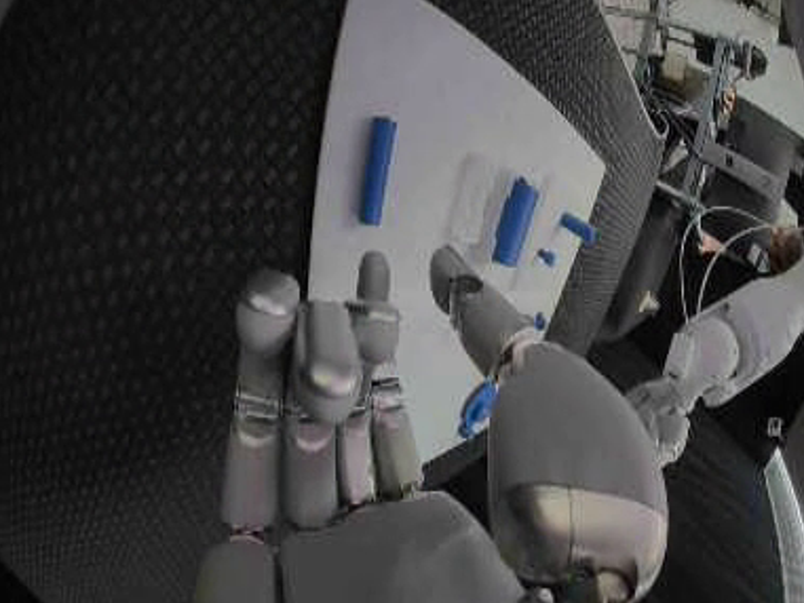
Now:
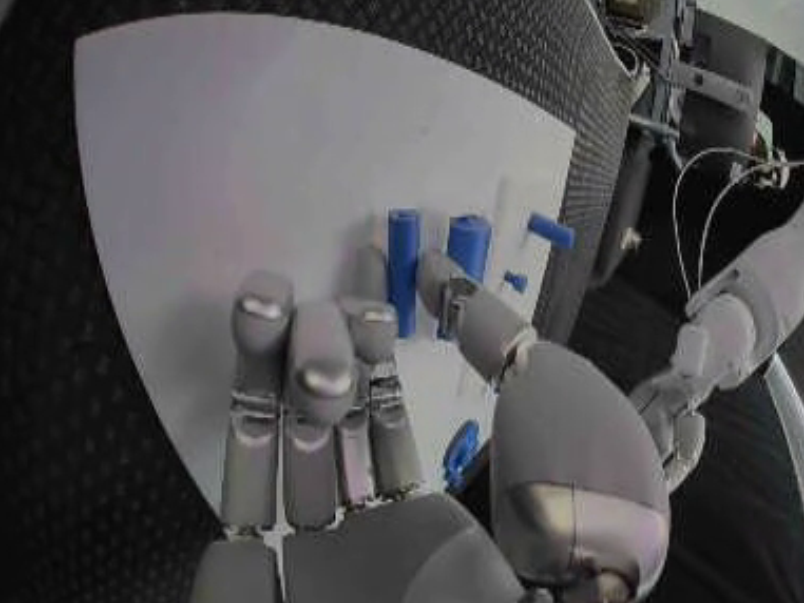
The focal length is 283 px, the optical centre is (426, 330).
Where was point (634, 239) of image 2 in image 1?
[652, 305]
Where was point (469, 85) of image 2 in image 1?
[533, 99]
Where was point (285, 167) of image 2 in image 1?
[431, 97]
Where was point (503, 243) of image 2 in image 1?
[538, 229]
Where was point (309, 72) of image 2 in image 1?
[453, 52]
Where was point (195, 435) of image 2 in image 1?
[320, 237]
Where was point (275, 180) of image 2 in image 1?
[424, 100]
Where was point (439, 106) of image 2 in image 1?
[514, 104]
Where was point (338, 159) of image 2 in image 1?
[457, 108]
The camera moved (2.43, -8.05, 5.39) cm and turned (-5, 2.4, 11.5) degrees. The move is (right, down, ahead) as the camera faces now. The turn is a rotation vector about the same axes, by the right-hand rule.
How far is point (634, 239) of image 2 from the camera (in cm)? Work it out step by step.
Match in image 1: (652, 305)
Lens distortion: too large to triangulate
Depth by eye ≈ 135.2 cm
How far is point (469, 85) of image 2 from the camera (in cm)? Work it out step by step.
Match in image 1: (533, 99)
Lens distortion: too large to triangulate
Depth by eye ≈ 14.1 cm
